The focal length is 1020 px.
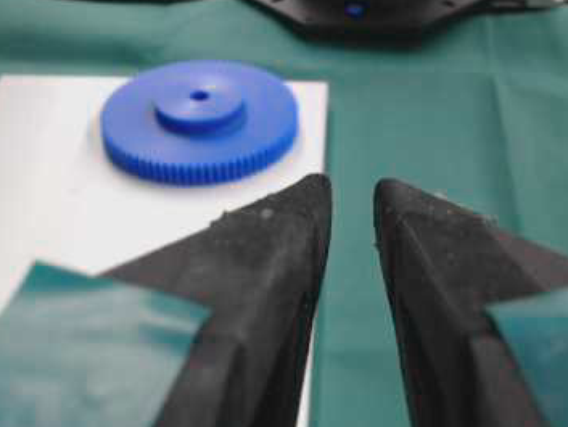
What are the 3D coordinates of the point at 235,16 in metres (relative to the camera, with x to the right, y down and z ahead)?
(-0.031, -0.124, 0.646)

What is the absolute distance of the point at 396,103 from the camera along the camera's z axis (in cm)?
57.7

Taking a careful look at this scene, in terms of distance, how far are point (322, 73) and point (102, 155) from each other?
5.63 inches

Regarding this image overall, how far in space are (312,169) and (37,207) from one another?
13.8 cm

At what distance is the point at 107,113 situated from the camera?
547mm

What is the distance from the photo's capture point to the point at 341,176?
0.524 metres

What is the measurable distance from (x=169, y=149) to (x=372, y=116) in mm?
119

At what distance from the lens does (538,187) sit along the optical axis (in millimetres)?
515

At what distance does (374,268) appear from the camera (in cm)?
46.7

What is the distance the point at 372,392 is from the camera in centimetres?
40.7

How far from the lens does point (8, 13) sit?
0.651 m

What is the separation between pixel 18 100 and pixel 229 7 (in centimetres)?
15.0

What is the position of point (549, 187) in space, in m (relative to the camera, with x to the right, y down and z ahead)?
(0.135, -0.013, 0.515)

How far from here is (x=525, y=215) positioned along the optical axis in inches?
19.56

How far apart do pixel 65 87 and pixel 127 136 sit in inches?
3.46

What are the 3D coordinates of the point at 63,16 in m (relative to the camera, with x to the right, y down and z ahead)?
(-0.140, -0.124, 0.648)

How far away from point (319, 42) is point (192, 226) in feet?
0.618

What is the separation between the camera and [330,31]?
62.5 centimetres
